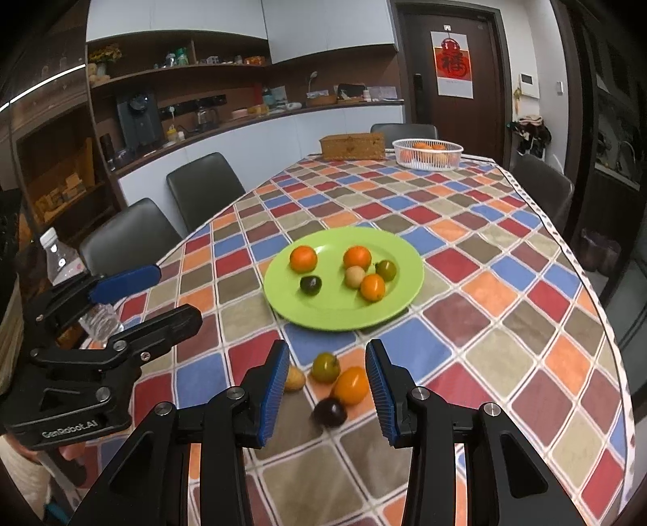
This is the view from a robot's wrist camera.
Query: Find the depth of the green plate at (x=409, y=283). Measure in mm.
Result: 302mm
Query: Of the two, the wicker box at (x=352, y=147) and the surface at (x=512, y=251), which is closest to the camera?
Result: the surface at (x=512, y=251)
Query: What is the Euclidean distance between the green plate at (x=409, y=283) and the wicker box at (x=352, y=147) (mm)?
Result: 776mm
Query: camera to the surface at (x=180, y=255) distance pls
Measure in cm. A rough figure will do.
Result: 50cm
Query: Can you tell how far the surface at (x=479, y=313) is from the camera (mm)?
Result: 264mm
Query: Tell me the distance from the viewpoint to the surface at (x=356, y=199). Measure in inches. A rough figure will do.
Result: 23in
